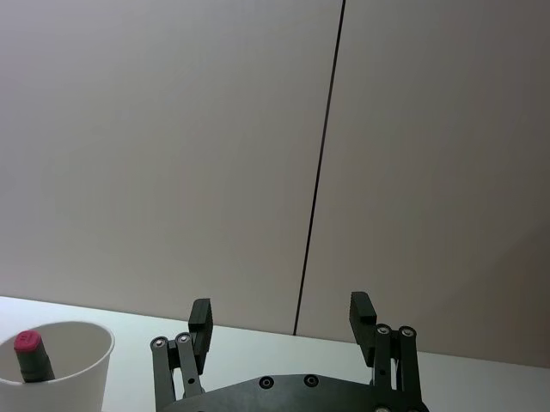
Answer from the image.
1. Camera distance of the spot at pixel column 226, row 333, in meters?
0.527
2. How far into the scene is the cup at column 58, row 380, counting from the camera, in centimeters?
24.9
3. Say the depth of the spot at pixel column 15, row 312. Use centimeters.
51.6
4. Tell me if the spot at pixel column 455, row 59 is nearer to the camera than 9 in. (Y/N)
N
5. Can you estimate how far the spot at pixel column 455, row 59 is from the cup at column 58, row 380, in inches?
21.9
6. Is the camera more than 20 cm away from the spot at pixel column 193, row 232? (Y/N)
Y
